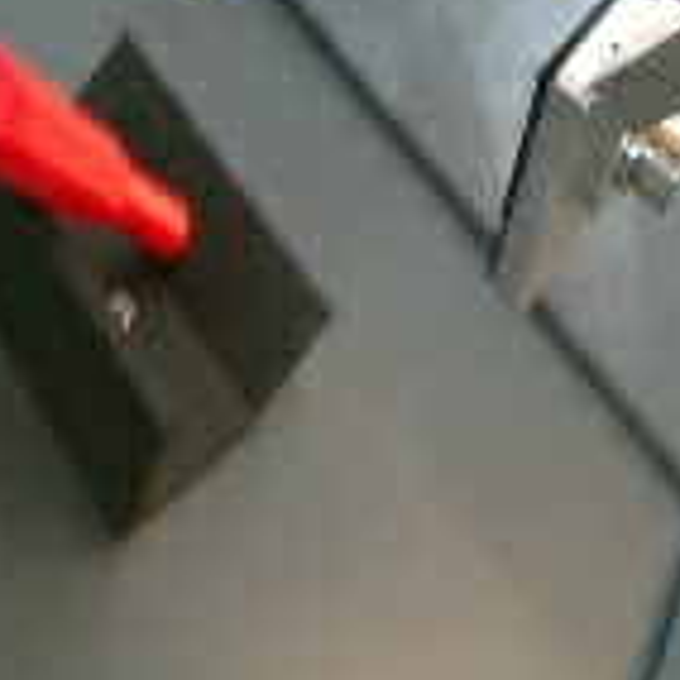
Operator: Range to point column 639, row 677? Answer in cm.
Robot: The distance from the camera to point column 639, row 677 is 30.0 cm.
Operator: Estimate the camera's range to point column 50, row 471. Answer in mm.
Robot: Seen from the camera, point column 50, row 471 lies at a depth of 228 mm.
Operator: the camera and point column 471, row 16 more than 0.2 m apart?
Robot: yep
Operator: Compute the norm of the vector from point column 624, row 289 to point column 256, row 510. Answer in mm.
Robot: Measured point to point, point column 624, row 289 and point column 256, row 510 are 219 mm apart.
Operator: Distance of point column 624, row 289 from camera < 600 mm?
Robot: yep
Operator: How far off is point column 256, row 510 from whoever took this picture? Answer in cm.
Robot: In camera coordinates, point column 256, row 510 has a depth of 25.6 cm.
